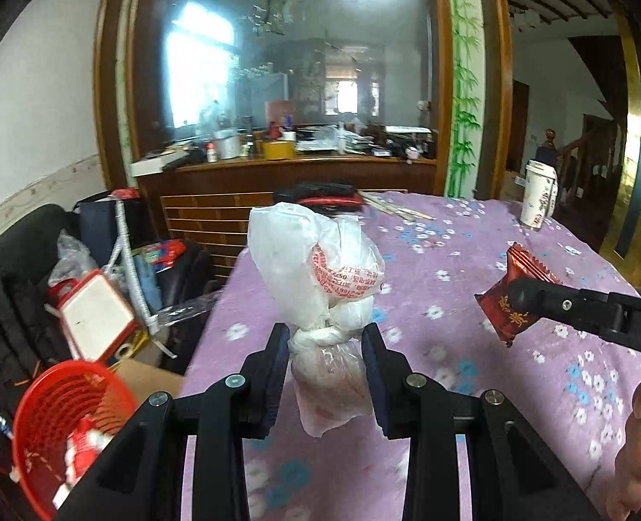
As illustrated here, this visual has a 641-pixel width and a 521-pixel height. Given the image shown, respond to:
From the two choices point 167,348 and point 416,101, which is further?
point 416,101

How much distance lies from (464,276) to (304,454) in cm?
34.9

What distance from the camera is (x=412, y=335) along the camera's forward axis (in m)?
0.284

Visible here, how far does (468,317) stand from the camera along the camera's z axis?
30.2 cm

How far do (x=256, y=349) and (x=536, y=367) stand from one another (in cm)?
33.3

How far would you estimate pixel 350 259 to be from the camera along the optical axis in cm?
9.4

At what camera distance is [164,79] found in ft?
2.789

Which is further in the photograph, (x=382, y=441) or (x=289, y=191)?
(x=289, y=191)

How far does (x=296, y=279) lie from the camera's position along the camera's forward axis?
93 millimetres

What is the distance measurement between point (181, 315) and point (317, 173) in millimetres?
612

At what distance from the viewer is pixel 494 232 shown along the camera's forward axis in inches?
20.59

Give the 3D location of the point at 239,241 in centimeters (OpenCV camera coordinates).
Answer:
(-31.2, -7.3, 97.5)

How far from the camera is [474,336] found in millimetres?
273

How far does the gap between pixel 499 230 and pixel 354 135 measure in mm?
570

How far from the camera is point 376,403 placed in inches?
3.09

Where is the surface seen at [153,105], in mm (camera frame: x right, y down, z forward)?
(-762, -702, 862)

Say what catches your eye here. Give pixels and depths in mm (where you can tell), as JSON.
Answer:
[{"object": "purple flowered tabletop", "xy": [456, 256], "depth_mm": 433}, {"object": "knotted white plastic bag", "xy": [315, 277], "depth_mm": 92}, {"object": "white paper cup", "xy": [539, 200], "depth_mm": 500}, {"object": "red snack wrapper", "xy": [505, 307], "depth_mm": 127}, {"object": "red basket", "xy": [67, 418]}]

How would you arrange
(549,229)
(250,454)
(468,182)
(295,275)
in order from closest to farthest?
(295,275) → (250,454) → (549,229) → (468,182)
